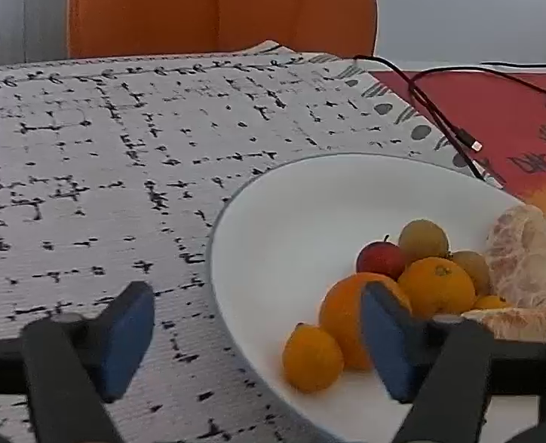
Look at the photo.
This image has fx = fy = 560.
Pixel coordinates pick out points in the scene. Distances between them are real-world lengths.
The estimated distance from point (163, 38) to point (487, 362) is 27.0 in.
The distance between the lens and point (351, 169) is 12.5 in.
From the camera's viewpoint, the closer of point (236, 105) and point (13, 236) is point (13, 236).
From where the picture was taken, point (163, 38) is about 27.4 in away.
The Euclidean distance from point (351, 169) to point (13, 236) measures 7.4 in.
From the viewpoint, point (195, 290) is farther than point (474, 353) by approximately 7.1 in.
Point (195, 290) lies at a distance from point (236, 105) of about 7.8 in.
Relative to the camera, point (487, 362) sits at a depth of 3.4 in.
